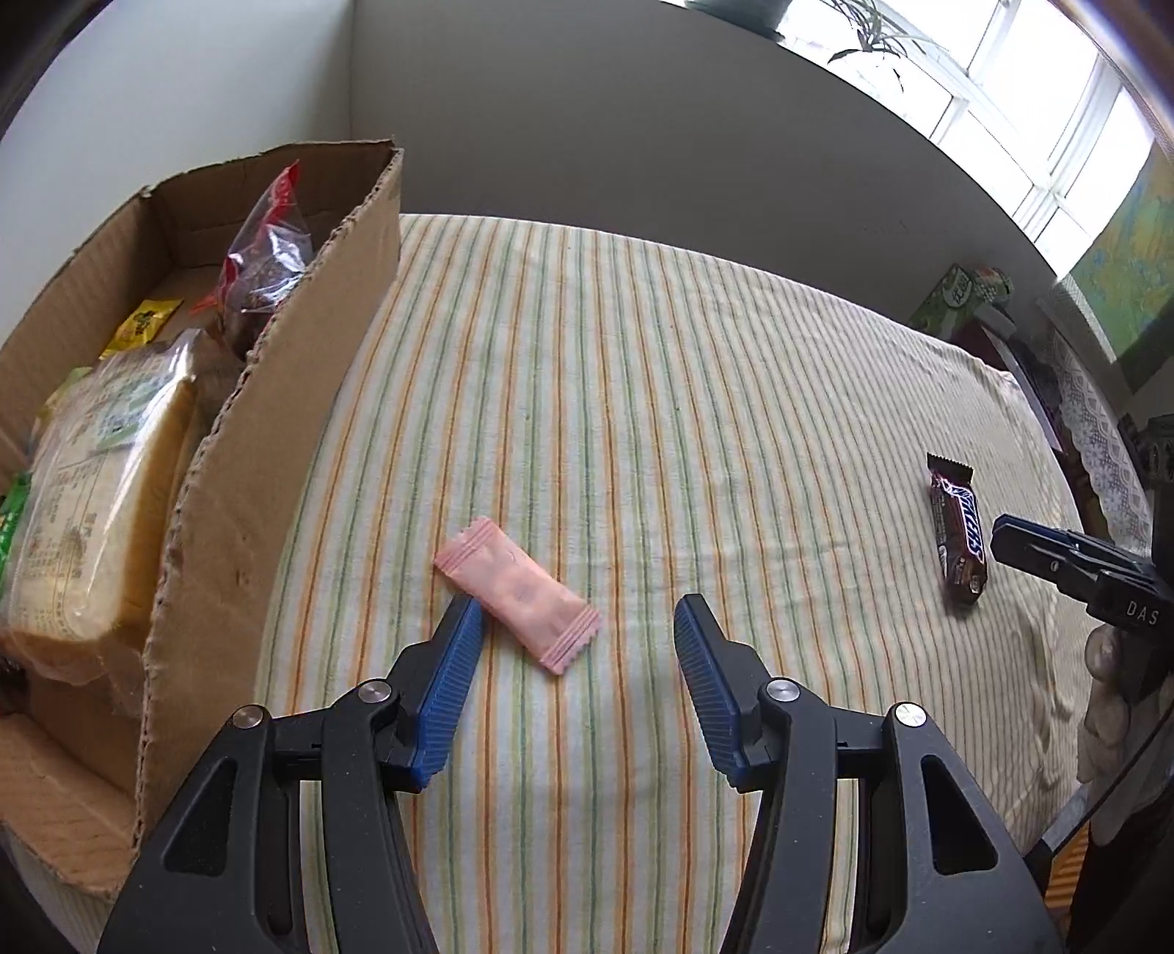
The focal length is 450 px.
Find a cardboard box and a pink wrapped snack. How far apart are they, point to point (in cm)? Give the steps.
Cardboard box: pixel (243, 456), depth ~ 7.6 cm
Pink wrapped snack: pixel (518, 593), depth ~ 12.3 cm
Gap in the image plane ~ 6.5 cm
Depth gap = 12.3 - 7.6 = 4.7 cm
Total distance = sqrt(gap in the image plane**2 + depth gap**2) = sqrt(6.5**2 + 4.7**2) = 8.0 cm
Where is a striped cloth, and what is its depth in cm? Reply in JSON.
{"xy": [661, 382], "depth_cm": 18.2}
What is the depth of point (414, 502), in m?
0.134
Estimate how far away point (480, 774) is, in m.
0.098
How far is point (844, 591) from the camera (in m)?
0.152
